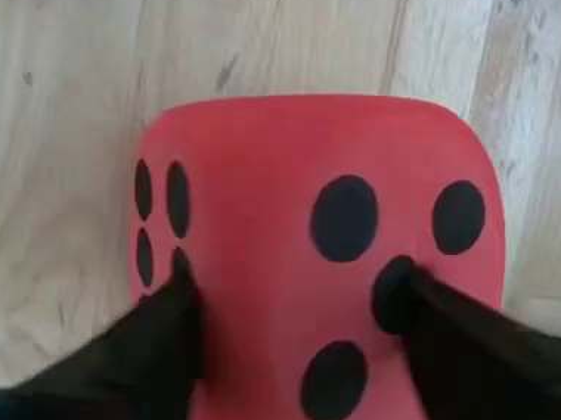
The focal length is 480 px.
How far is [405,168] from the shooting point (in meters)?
0.091

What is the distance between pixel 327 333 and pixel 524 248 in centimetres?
16.9

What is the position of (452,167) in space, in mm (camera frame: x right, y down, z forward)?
(34, -9, 97)

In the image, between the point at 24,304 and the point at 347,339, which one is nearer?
the point at 347,339

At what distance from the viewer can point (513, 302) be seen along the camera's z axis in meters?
0.225

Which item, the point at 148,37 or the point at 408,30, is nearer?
the point at 148,37

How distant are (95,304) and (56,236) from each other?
2.5cm

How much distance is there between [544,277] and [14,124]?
23.0 cm

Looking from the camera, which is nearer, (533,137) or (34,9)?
(34,9)

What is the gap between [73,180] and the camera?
0.142 meters

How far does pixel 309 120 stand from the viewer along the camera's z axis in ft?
0.284

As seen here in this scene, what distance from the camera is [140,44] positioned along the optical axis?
0.469 feet

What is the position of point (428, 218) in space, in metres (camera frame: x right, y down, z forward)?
(0.029, 0.002, 0.096)

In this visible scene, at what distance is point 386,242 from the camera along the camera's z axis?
3.59 inches

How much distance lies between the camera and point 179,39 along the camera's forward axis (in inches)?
5.79

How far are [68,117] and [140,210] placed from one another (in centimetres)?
3.8

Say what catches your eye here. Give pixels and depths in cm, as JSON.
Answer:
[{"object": "red die", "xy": [319, 249], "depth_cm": 8.4}]

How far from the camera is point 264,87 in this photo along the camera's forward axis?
0.161 meters
